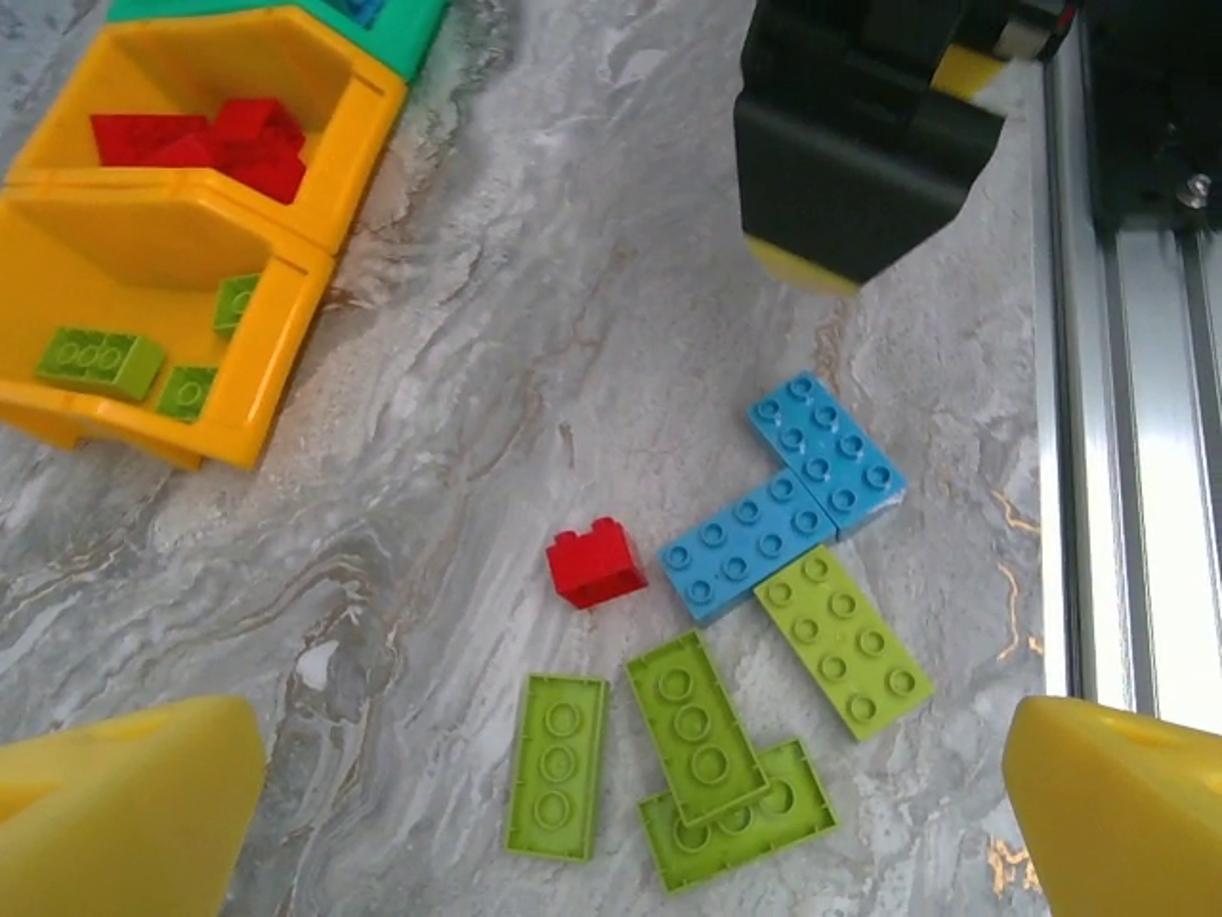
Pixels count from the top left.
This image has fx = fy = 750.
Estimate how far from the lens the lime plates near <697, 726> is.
27.0 centimeters.
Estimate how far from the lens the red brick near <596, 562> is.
28.6 centimeters.
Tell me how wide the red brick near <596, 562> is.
3.3 centimeters.
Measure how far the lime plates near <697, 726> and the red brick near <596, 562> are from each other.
7.0 centimeters.
